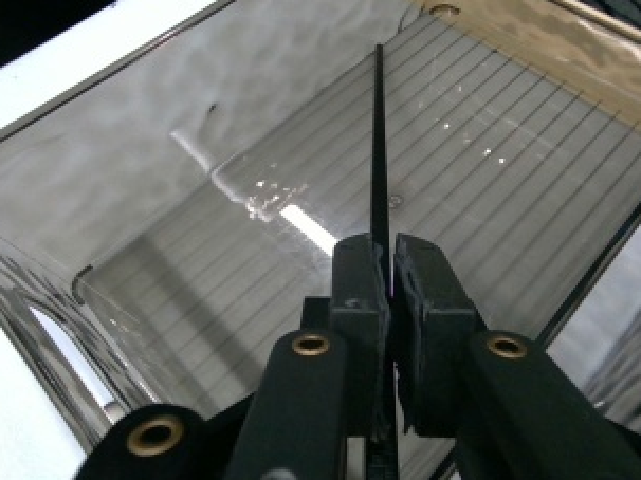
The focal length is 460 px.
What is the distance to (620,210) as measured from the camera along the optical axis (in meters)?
0.199

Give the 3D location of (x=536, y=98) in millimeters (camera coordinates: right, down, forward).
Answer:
(111, -73, 232)

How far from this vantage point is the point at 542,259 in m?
0.192

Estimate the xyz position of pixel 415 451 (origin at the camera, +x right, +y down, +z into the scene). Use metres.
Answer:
(0.034, 0.075, 0.162)

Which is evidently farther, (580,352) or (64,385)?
(580,352)

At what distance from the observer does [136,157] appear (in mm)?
185

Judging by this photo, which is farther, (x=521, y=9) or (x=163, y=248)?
(x=521, y=9)

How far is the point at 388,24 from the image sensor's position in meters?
0.248

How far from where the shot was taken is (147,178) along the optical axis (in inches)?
7.68

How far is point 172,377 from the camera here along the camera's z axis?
182 millimetres

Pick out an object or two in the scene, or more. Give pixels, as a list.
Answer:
- thin black chopstick [377,142]

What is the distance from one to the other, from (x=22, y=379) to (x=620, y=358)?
0.229 meters

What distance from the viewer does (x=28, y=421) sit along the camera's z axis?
0.587 ft

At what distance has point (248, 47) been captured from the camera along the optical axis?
0.192 m

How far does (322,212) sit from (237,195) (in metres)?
0.041

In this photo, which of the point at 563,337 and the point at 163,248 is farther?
the point at 163,248

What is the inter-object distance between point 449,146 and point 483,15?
91 millimetres

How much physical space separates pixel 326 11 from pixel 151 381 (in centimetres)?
17.7
